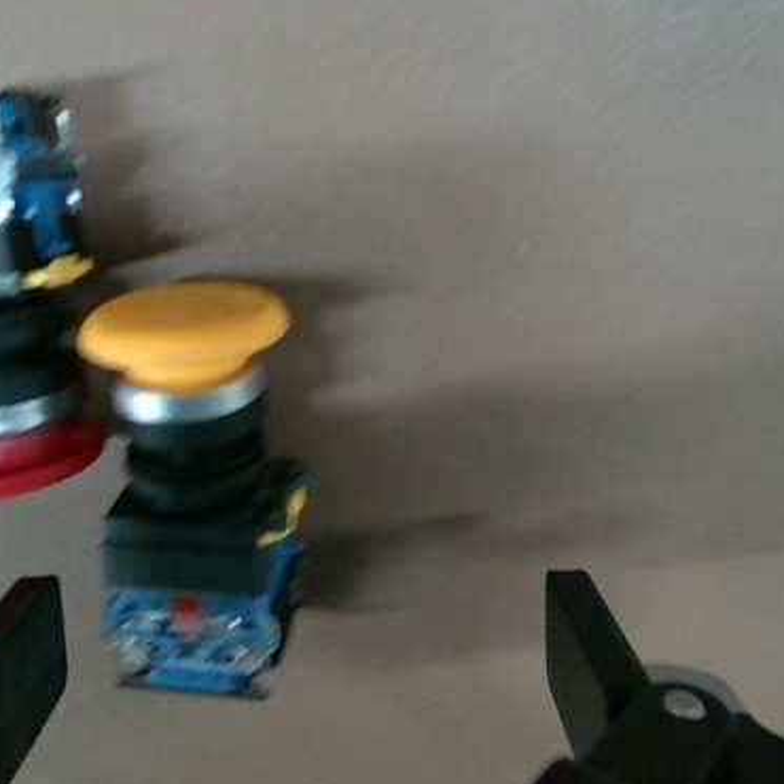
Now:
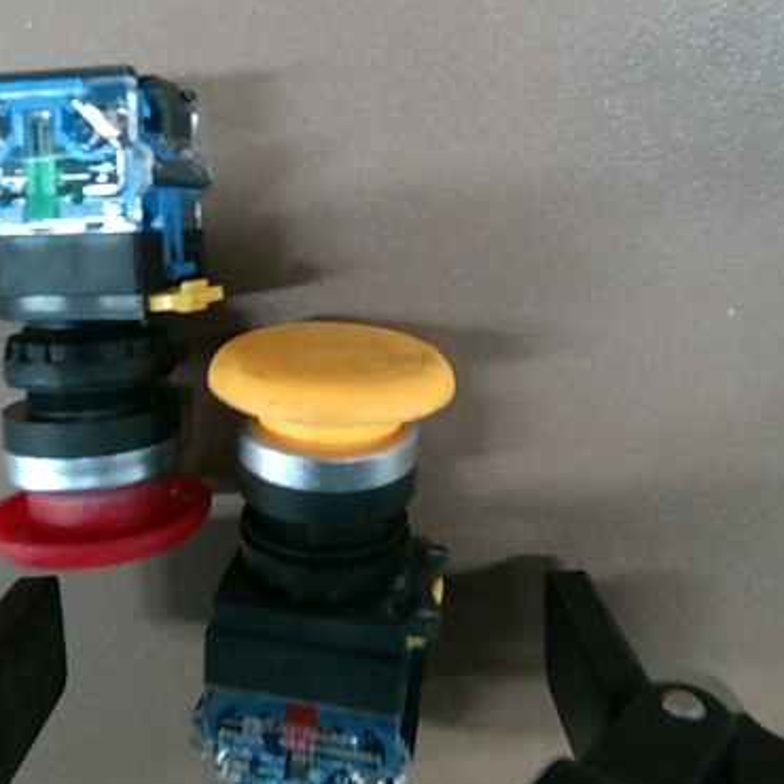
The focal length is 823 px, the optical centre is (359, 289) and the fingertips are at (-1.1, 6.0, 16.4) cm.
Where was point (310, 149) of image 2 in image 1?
[163, 137]
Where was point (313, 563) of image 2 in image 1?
[180, 480]
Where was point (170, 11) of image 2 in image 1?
[31, 29]
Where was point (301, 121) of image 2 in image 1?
[153, 114]
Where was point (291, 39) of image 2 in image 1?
[137, 43]
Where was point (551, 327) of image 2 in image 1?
[383, 272]
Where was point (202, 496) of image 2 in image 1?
[100, 434]
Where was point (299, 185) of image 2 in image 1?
[157, 168]
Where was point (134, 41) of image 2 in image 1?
[3, 56]
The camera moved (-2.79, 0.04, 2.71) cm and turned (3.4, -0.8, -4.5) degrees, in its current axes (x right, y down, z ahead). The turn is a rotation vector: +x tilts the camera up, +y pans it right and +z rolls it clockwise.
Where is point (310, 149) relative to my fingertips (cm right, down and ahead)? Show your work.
Match in image 1: (163, 137)
Lens distortion: small
Corrected for the turn = (163, 137) rotated by (-3.4, 0.8, 4.5) degrees = (187, 173)
Disparity in x = 187 - 310 = -123 px
Pixels from centre = 187 - 359 = -172 px
Depth = (focal length · move right - pixels from centre · move ahead) / disparity = (823 · (-2.79) - (-172) · 2.71) / (-123) = (-2296.17 - (-466.12)) / (-123) = -1830.05 / (-123) = 14.9 cm
Right of the camera = (x - centre x) · depth / focal length = (310 - 359) · 14.9 / 823 = -0.9 cm
Down from the camera = (y - centre y) · depth / focal length = (149 - 289) · 14.9 / 823 = -2.5 cm
Offset = (right, down, depth) - fingertips = (-0.9, -2.5, 14.9) - (-1.1, 6.0, 16.4) = (0.2, -8.5, -1.5) cm
Is that point where the fingertips would close? no
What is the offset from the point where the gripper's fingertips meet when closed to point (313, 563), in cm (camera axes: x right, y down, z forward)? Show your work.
Match in image 1: (180, 480)
Lens distortion: small
Corrected for the turn = (180, 480) rotated by (-3.4, 0.8, 4.5) degrees = (173, 517)
Disparity in x = 173 - 313 = -140 px
Pixels from centre = 173 - 359 = -186 px
Depth = (focal length · move right - pixels from centre · move ahead) / disparity = (823 · (-2.79) - (-186) · 2.71) / (-140) = (-2296.17 - (-504.06)) / (-140) = -1792.11 / (-140) = 12.8 cm
Right of the camera = (x - centre x) · depth / focal length = (313 - 359) · 12.8 / 823 = -0.7 cm
Down from the camera = (y - centre y) · depth / focal length = (563 - 289) · 12.8 / 823 = 4.3 cm
Offset = (right, down, depth) - fingertips = (-0.7, 4.3, 12.8) - (-1.1, 6.0, 16.4) = (0.4, -1.7, -3.6) cm
Is that point where the fingertips would close? no
